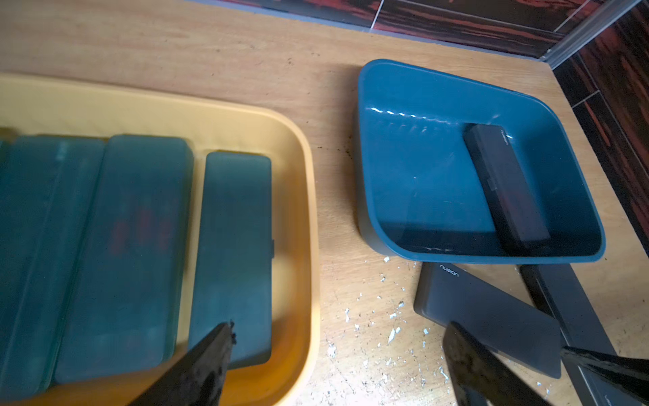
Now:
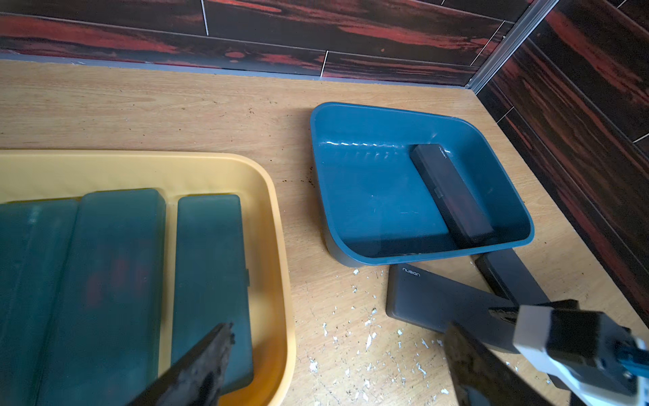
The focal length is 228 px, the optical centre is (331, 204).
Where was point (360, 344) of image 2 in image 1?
[382, 337]
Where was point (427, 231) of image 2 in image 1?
[471, 226]
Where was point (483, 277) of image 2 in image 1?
[527, 287]
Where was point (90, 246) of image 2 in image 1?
[115, 192]
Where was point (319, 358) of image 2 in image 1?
[338, 343]
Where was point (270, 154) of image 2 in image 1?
[307, 114]
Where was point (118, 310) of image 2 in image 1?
[141, 264]
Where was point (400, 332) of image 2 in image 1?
[426, 331]
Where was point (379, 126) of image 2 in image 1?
[435, 95]
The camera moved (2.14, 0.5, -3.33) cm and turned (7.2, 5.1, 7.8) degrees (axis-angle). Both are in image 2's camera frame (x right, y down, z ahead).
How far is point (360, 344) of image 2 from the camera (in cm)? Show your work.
In image 1: (382, 337)
Lens distortion: small, but non-square pixels can throw off triangulation
Estimated depth ≈ 28.2 cm
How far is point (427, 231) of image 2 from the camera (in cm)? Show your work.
In image 1: (471, 226)
Lens distortion: small
With the camera's turn undone = (471, 226) rotated by (-7.2, -5.1, -7.8) degrees = (450, 236)
Disparity in x = 450 - 427 = 23 px
Pixels from centre = 450 - 331 = 119 px
Depth = (focal length * move right - pixels from centre * move ahead) / disparity = (228 * 2.14 - 119 * (-3.33)) / 23 = (487.92 - (-396.27)) / 23 = 884.19 / 23 = 38.4 cm
